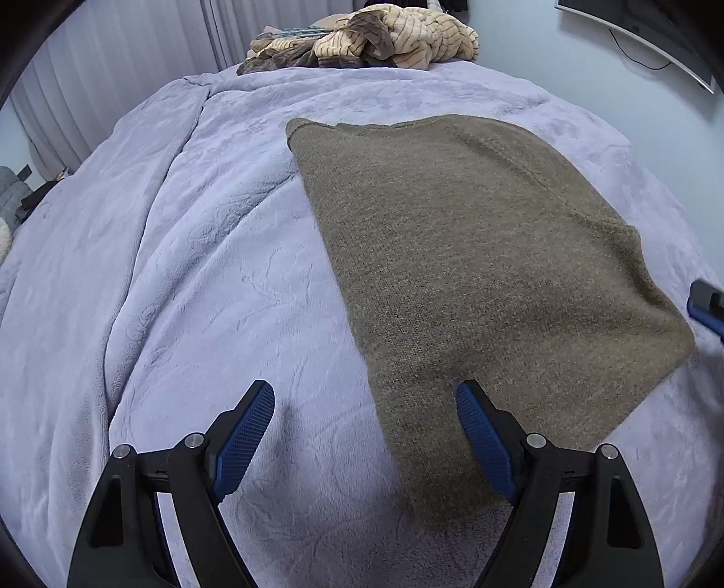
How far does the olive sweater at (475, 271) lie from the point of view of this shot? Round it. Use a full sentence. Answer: From the viewpoint of this photo, the olive sweater at (475, 271) is 12 cm away.
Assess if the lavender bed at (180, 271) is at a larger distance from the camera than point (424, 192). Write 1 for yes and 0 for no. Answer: 1
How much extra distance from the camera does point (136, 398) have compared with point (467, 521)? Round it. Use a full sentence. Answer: Relative to the camera, point (136, 398) is deeper than point (467, 521) by 5 cm.
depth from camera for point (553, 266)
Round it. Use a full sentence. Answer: Measured from the camera, point (553, 266) is 12 cm away.
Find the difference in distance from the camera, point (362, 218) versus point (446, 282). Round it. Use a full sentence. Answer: The front-to-back separation from point (446, 282) back to point (362, 218) is 2 cm.
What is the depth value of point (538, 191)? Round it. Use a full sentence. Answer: The camera is separated from point (538, 191) by 15 cm.
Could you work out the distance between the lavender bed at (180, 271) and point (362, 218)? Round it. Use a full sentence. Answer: The 3D distance between the lavender bed at (180, 271) and point (362, 218) comes to 15 cm.
